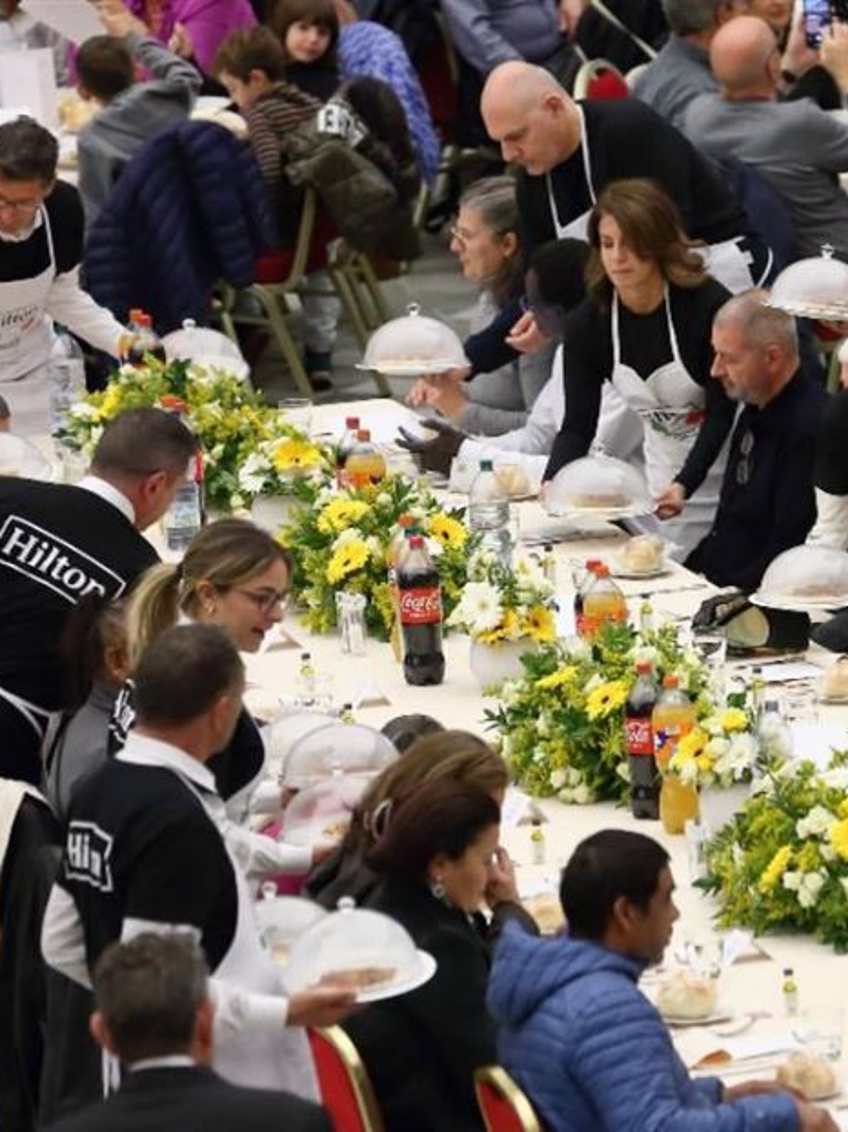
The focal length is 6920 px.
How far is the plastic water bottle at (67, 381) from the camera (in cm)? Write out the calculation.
Opposite edges: (61, 332), (61, 429)
Physical size ~ 28.7 cm
Size in the image = 429 - 332 = 97 px
Depth = focal length * physical size / size in the image = 6920 * 28.7 / 97 = 2047.5 cm
